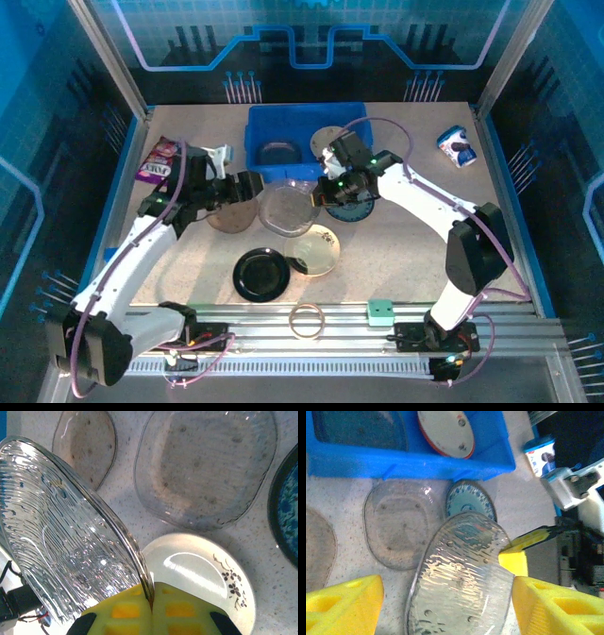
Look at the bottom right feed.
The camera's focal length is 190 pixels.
Judging by the wrist camera, the tool tip reaches alignment with the cream plate at (x=445, y=425) by moving up.
Laterally, the cream plate at (x=445, y=425) lies away from the gripper tips by 0.8 cm left.
The gripper is lined up with the smoky plate at (x=359, y=421) once it moves 14.2 cm left and 6.7 cm up.
